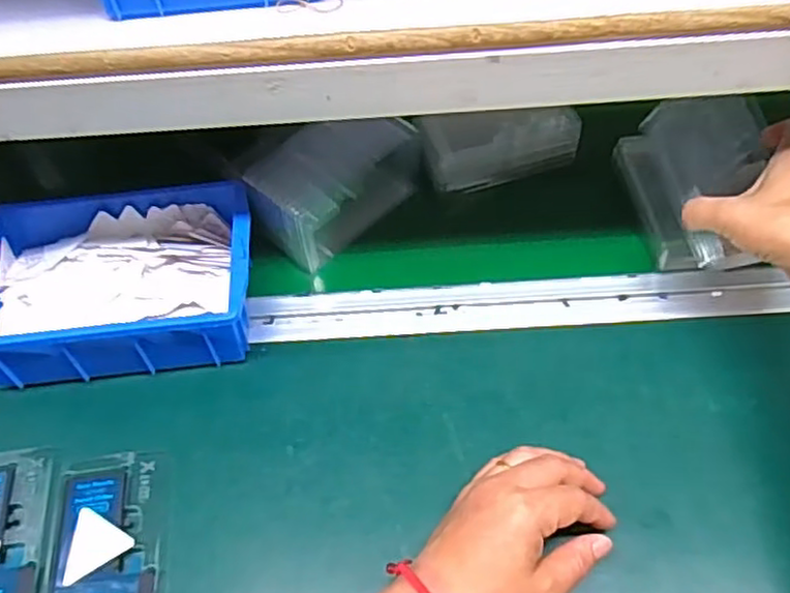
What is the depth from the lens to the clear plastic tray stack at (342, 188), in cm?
58.1
